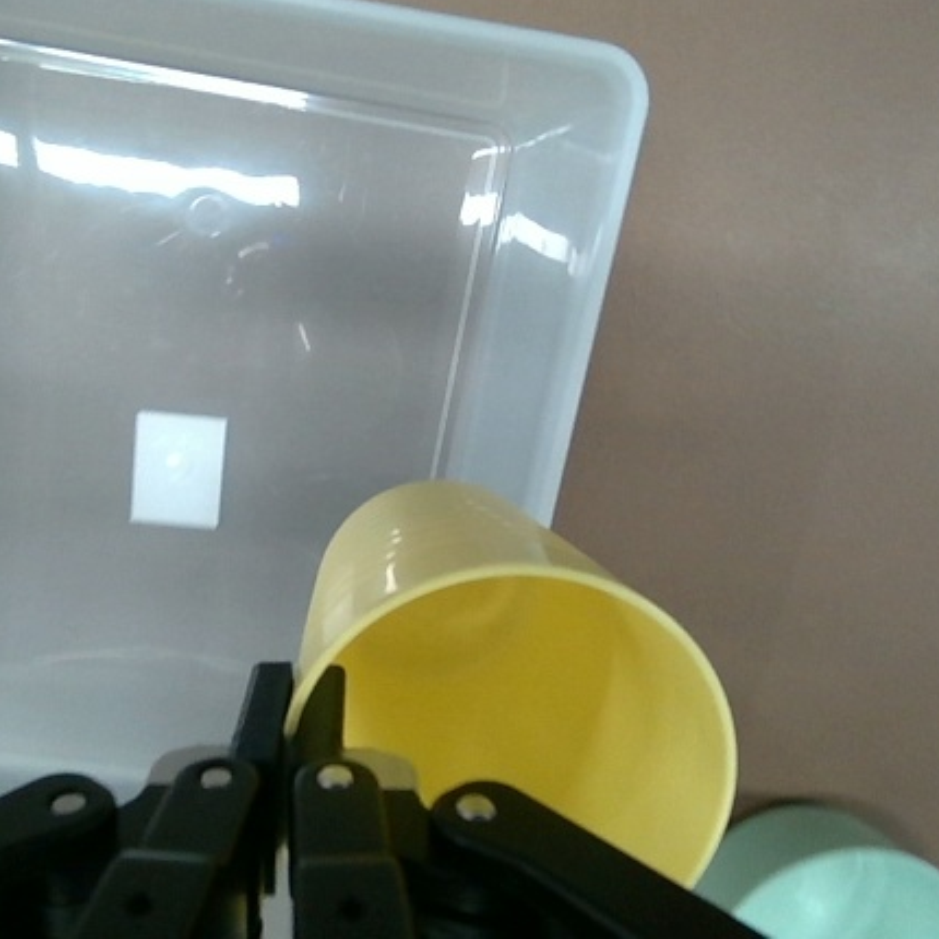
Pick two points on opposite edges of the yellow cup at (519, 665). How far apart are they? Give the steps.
Real size ≈ 8.0 cm
Edge pixels: (312, 599), (732, 734)
Size in pixels = √((732 - 312)² + (734 - 599)²) = 441 px
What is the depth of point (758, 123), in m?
0.327
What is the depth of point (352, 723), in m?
0.209
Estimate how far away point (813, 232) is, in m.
0.337
